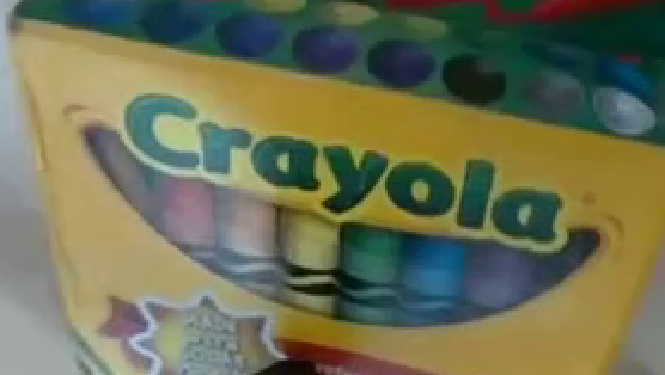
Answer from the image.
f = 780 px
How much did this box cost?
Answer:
Can't tell from the photo.
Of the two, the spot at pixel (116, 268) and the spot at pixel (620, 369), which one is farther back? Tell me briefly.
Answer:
The spot at pixel (620, 369) is further.
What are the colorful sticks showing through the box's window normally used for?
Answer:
They are normally used for drawing and coloring.
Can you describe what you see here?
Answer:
A yellow and green Crayola box fills most of the slightly blurry view, tilted against a pale background. A smile-shaped opening on its front shows a row of crayons in different colors. Colored ovals line the green band along the top, and there is a starburst label near the bottom.
